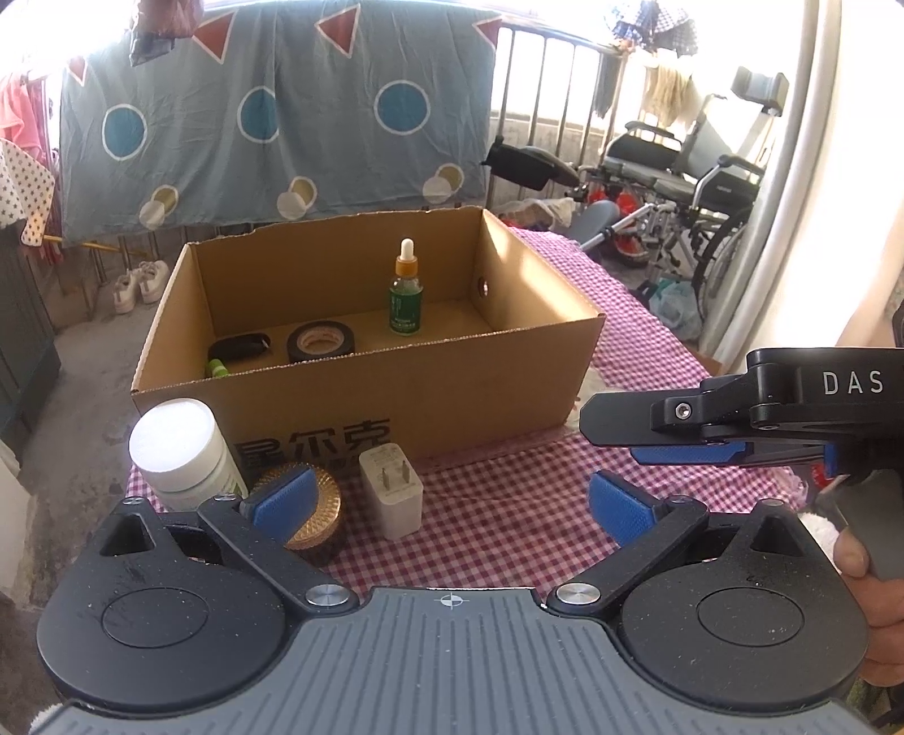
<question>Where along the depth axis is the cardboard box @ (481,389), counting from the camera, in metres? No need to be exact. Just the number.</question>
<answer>0.27</answer>
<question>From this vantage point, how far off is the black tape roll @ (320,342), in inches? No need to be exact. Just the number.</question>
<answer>15</answer>
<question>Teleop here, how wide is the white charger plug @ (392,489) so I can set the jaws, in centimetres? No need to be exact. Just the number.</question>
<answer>3</answer>
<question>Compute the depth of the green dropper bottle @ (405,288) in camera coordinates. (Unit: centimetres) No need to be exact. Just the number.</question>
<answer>38</answer>
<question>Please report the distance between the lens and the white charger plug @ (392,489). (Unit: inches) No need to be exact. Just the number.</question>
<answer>9</answer>
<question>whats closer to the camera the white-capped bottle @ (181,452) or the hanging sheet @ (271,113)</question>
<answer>white-capped bottle</answer>
